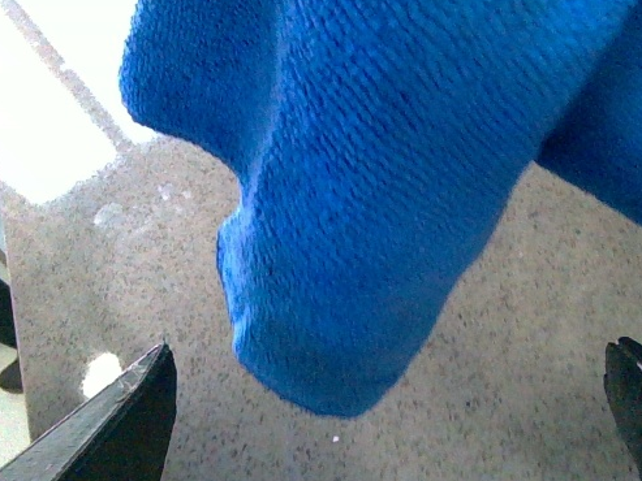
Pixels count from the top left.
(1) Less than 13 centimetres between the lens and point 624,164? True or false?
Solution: True
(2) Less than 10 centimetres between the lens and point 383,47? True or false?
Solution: True
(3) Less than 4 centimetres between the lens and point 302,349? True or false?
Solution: False
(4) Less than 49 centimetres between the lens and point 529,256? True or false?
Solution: True
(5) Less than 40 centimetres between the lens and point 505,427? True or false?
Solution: True
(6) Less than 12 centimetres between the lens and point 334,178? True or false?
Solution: True
